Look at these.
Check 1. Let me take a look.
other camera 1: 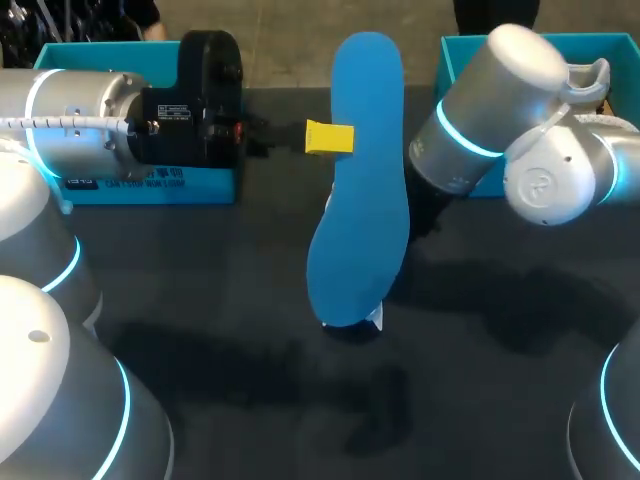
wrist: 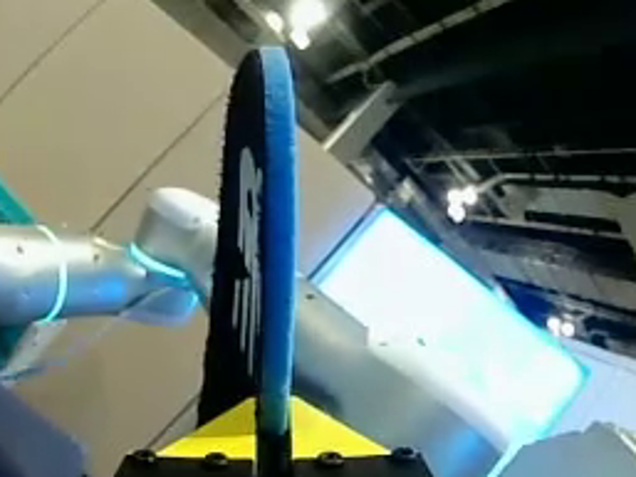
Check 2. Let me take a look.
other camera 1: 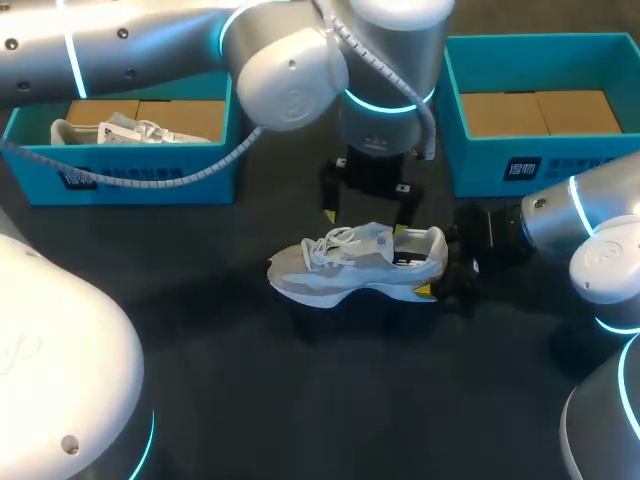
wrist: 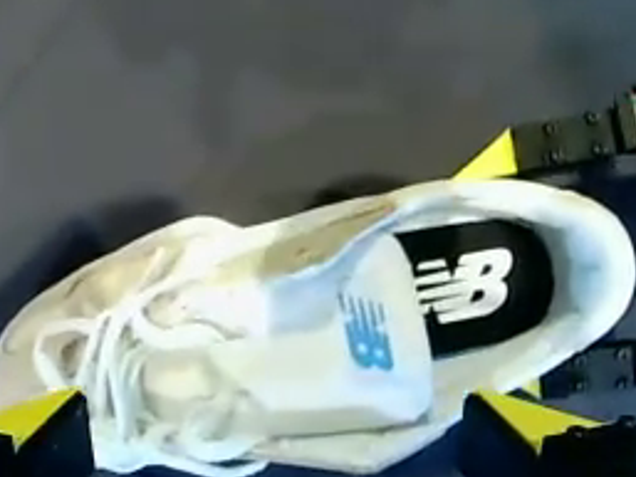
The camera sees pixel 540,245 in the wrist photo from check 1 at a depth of 23.6 ft.
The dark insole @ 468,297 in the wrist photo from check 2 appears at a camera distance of 0.8 ft.
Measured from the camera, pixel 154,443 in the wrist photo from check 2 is 0.5 ft away.
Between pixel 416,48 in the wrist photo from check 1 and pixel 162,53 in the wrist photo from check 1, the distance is 15.1 ft.
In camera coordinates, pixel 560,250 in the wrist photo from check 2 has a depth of 0.6 ft.
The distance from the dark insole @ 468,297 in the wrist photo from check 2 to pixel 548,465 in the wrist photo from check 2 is 0.5 ft.
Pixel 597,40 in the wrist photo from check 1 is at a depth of 13.7 ft.
